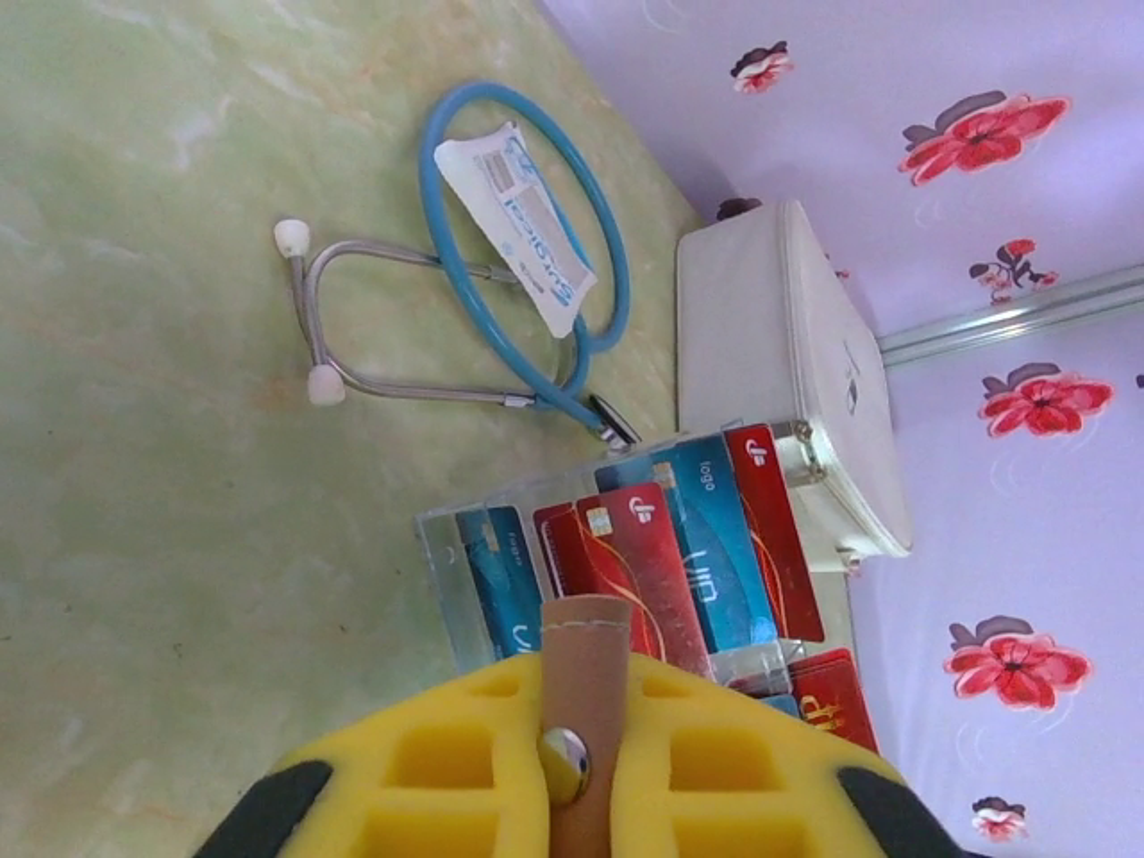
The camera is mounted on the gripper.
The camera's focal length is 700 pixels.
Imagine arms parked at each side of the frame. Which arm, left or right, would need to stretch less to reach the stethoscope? left
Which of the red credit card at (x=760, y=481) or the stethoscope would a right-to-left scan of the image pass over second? the stethoscope
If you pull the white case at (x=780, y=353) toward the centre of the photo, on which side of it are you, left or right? left
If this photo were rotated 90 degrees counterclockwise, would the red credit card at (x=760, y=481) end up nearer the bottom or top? top
